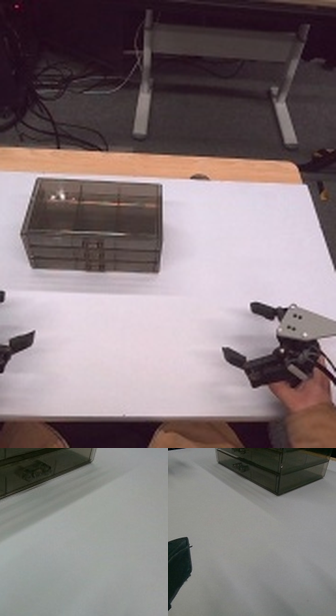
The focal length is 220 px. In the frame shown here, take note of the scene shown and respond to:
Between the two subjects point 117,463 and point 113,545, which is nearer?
point 113,545

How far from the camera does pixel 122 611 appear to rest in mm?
147

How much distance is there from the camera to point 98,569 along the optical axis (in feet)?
0.561

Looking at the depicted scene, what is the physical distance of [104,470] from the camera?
0.318 m

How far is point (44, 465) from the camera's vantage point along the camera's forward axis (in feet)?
0.781

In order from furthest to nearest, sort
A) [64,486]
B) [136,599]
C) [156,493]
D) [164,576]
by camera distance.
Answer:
[156,493], [64,486], [164,576], [136,599]

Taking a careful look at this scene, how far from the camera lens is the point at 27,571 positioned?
0.153 metres

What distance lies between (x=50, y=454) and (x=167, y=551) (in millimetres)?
151

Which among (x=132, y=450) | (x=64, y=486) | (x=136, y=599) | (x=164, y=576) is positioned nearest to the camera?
(x=136, y=599)

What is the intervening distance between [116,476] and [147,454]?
0.409 feet

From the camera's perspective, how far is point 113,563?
180 mm

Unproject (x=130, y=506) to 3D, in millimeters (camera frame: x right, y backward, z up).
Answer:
(49, -254, 27)

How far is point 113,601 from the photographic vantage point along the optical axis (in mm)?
151

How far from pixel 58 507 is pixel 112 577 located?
92 mm

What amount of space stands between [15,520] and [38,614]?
0.094 meters

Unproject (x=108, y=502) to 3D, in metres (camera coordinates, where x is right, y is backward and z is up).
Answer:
(0.025, -0.252, 0.032)

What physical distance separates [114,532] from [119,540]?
0.012m

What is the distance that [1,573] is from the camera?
0.146 m

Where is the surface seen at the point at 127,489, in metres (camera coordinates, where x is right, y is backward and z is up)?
(0.052, -0.286, 0.052)

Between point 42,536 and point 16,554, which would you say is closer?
point 16,554

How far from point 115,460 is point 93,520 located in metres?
0.168

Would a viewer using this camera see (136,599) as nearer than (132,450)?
Yes

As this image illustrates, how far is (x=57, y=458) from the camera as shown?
256mm
